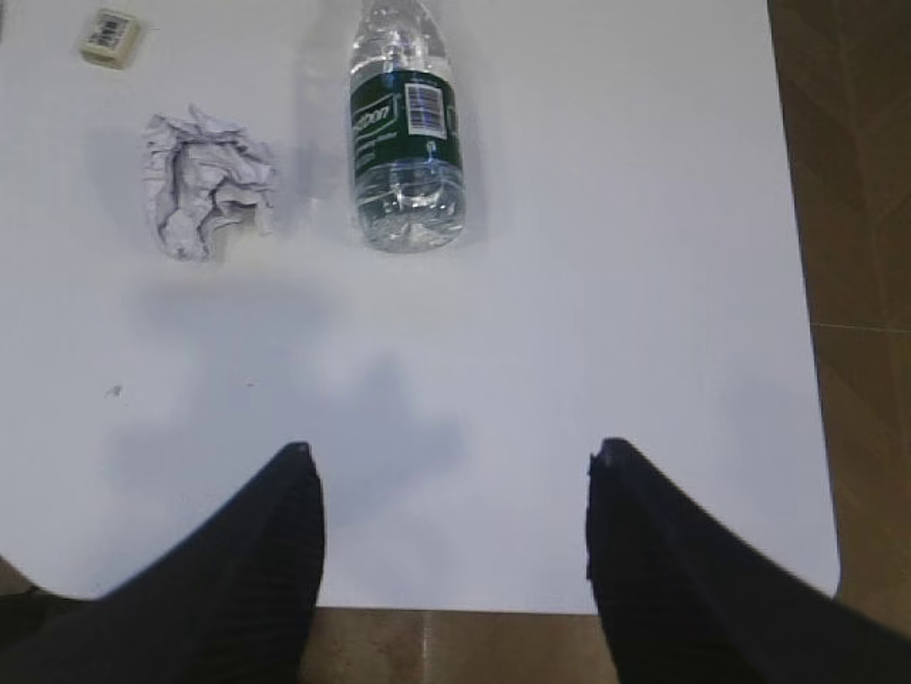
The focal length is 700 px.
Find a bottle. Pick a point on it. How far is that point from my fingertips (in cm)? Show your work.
Where the fingertips would meet: at (452, 462), depth ≈ 12.1 cm
Bottle: at (406, 136), depth ≈ 36.3 cm
Ahead = object depth − fingertip depth = 36.3 − 12.1 = 24.2 cm
Right of the fingertips ≈ -2.6 cm
Down from the fingertips ≈ -11.8 cm
Total distance = √(ahead² + right² + down²) = √(24.2² + (-2.6)² + (-11.8)²) = 27.0 cm
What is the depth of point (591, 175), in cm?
44.0
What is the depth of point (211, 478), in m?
0.352
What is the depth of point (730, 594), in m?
0.073
